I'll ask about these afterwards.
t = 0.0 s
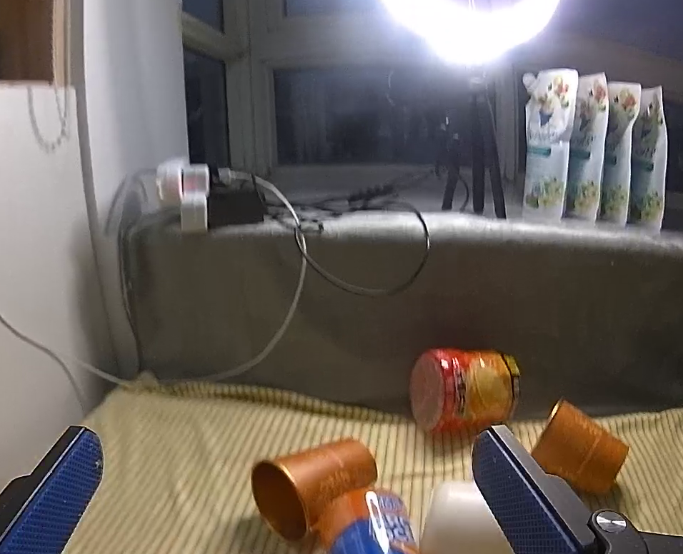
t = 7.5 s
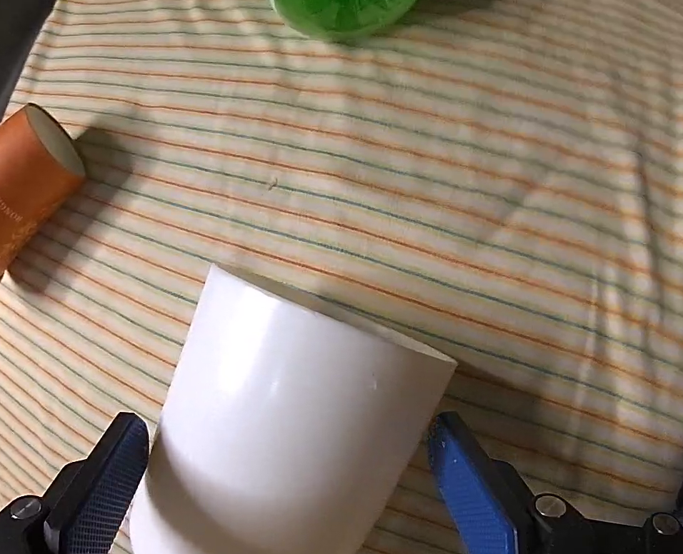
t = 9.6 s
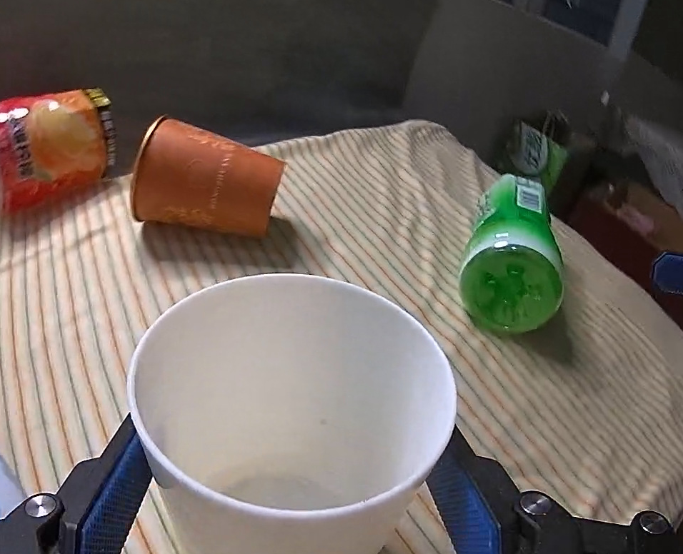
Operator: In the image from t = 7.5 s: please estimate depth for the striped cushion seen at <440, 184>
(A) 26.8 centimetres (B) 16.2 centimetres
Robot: (B)
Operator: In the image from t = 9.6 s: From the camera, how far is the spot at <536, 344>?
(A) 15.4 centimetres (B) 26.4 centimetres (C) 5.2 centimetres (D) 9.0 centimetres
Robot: (B)
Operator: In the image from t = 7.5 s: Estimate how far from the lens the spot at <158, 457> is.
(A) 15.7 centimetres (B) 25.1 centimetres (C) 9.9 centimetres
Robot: (C)
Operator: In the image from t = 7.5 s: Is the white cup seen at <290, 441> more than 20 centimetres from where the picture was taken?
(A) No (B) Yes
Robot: (A)
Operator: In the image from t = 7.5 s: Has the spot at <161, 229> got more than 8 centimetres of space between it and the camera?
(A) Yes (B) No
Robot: (A)
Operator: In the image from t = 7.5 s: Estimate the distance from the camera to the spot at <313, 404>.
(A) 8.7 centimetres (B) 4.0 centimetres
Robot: (A)
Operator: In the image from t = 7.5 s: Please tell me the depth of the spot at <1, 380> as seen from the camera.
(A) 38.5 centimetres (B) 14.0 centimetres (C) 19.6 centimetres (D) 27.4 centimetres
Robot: (C)
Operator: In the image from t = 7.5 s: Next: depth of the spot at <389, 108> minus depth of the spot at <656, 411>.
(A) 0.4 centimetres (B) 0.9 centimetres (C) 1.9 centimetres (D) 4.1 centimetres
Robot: (D)
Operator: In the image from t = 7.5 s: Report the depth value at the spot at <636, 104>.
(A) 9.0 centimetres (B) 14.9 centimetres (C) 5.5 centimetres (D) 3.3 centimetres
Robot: (B)
